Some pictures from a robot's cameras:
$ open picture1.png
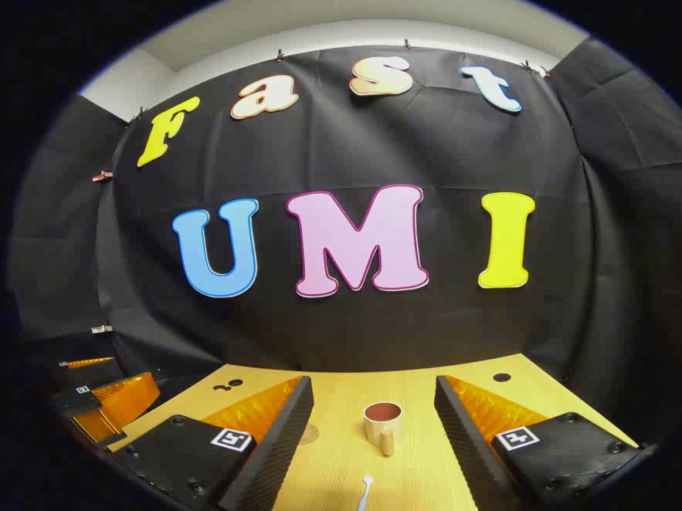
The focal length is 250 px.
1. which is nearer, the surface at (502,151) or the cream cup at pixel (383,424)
The cream cup at pixel (383,424), it seems.
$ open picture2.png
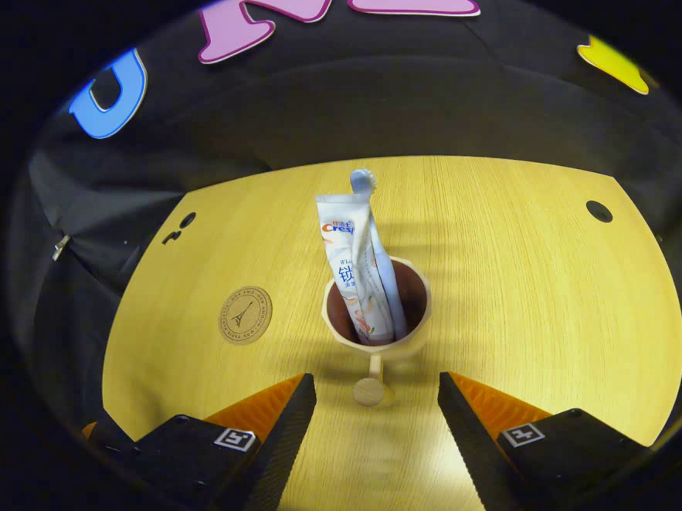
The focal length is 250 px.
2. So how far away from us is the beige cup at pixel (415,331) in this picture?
Close to 142 mm.
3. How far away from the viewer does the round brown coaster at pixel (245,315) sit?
That's 311 mm.
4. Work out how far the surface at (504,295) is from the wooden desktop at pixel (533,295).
Estimated: 37 mm.
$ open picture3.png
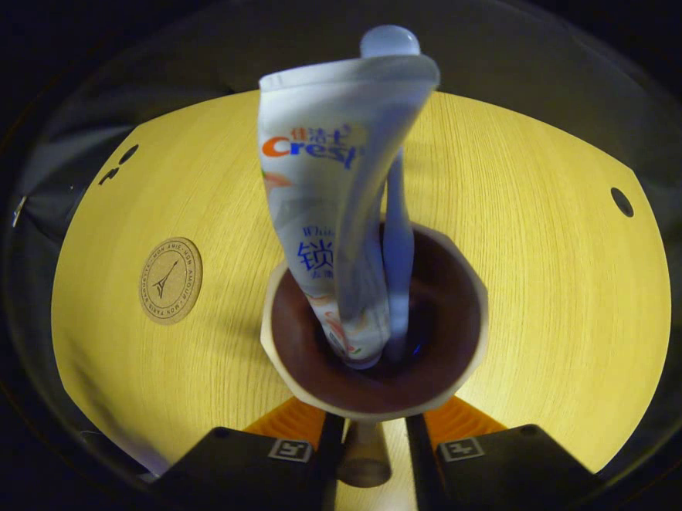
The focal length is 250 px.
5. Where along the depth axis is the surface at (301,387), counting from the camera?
It's about 70 mm away.
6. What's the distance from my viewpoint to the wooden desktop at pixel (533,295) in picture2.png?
It's roughly 209 mm from the lens.
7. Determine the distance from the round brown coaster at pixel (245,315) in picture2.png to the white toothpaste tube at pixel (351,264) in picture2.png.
Roughly 220 mm.
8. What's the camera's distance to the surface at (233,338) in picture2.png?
It's 295 mm away.
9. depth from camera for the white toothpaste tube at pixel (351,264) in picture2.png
Close to 161 mm.
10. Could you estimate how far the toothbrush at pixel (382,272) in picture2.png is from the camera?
Close to 171 mm.
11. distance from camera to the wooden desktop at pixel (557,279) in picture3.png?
158 mm.
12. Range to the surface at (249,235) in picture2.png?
It's 410 mm away.
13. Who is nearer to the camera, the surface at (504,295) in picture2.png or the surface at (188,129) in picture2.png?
Looks like the surface at (504,295) in picture2.png.
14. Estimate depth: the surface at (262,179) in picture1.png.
It's about 641 mm away.
